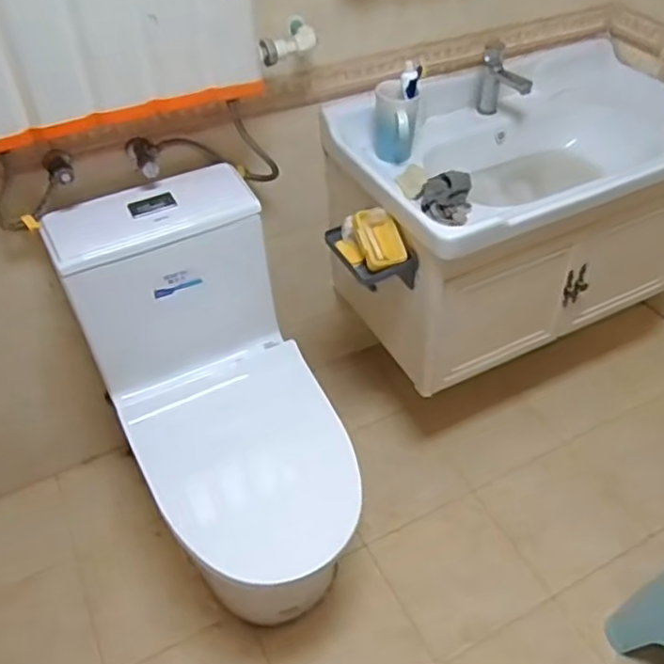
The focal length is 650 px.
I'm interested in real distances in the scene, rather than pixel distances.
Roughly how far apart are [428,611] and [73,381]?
0.922m

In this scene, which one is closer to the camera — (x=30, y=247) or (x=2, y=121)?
(x=2, y=121)

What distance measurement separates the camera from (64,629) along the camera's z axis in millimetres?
1346

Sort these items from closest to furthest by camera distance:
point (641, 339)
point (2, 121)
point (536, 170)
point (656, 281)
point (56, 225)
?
point (2, 121)
point (56, 225)
point (536, 170)
point (656, 281)
point (641, 339)

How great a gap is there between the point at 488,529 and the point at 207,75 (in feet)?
3.675

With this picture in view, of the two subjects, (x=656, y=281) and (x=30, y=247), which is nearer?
(x=30, y=247)

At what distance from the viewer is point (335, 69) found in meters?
1.318

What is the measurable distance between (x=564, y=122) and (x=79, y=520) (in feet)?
4.750

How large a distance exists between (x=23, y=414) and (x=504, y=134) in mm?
1263

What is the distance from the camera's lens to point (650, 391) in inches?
67.30

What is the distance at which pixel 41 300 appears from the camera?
1.349m

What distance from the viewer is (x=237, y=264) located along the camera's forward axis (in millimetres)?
1257

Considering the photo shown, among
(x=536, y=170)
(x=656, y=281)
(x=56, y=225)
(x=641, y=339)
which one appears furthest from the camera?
(x=641, y=339)

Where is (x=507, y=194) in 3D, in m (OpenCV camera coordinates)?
(0.383, -0.301, 1.406)

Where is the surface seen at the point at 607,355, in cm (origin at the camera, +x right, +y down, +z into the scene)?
(76.7, 6.4, 179.0)

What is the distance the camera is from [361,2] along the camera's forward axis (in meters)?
1.266

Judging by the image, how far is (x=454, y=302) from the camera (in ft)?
4.093

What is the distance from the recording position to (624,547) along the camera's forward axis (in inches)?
55.74

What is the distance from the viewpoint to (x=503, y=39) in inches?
59.49

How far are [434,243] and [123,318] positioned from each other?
0.583 metres

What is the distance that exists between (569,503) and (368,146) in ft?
3.108

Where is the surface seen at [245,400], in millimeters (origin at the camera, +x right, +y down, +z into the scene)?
(-162, 127, 1224)

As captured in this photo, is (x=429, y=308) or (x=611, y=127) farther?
(x=611, y=127)
